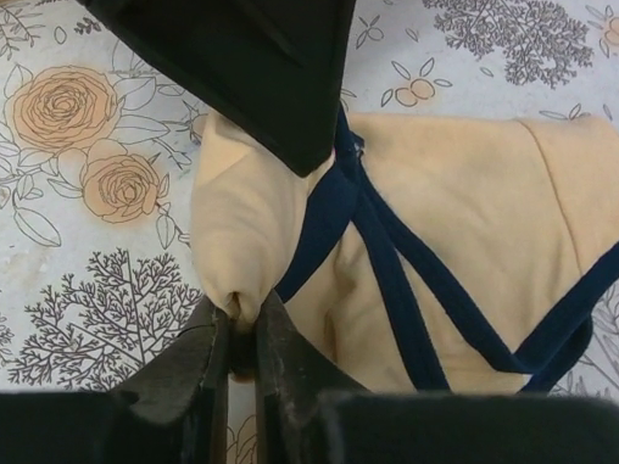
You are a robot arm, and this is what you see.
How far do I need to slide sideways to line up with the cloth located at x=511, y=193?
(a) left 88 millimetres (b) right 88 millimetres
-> (b)
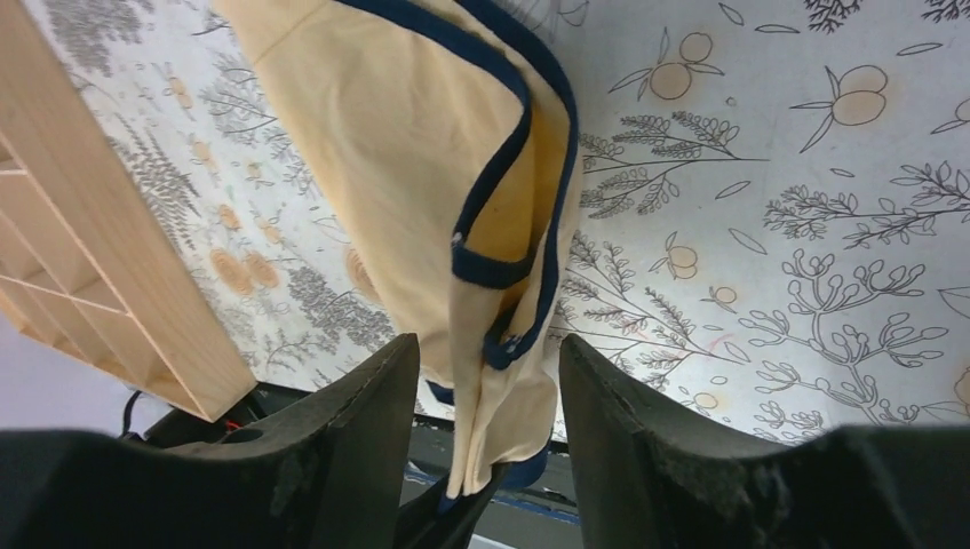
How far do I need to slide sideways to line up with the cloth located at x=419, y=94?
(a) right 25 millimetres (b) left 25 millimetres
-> (b)
